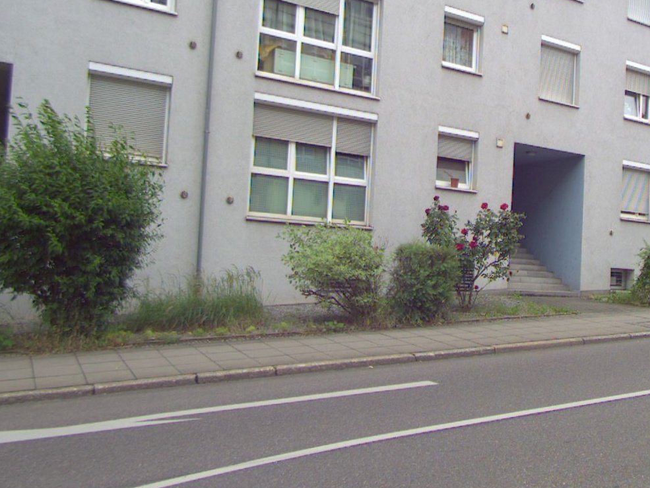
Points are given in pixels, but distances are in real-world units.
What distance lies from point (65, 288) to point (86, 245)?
0.66m

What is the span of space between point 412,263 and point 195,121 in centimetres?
484

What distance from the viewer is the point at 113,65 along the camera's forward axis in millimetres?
11926

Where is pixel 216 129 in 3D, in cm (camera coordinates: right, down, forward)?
(-204, -211, 1270)

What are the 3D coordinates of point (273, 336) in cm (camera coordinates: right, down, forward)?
(-74, 133, 989)

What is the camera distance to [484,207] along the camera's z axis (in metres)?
15.4

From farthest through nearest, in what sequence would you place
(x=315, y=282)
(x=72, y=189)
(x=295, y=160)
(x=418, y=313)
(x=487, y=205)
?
(x=487, y=205) > (x=295, y=160) > (x=418, y=313) > (x=315, y=282) > (x=72, y=189)

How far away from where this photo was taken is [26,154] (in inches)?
360

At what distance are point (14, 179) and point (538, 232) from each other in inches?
537

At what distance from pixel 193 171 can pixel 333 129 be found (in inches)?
124

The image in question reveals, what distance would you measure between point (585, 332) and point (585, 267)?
7.04 meters

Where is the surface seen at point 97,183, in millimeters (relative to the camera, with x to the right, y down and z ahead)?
(-3060, -791, 9236)

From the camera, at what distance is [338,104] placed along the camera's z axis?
542 inches

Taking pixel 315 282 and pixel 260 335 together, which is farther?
pixel 315 282

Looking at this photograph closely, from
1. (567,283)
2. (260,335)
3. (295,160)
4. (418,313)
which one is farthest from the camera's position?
(567,283)

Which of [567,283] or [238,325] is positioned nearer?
[238,325]

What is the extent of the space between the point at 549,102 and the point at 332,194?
6.54 meters

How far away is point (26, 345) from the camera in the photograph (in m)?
9.08

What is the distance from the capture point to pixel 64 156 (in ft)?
29.8

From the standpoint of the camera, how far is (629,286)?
1535 centimetres

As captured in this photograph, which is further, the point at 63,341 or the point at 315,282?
the point at 315,282

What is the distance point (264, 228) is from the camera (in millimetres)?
13156

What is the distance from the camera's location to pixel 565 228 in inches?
674
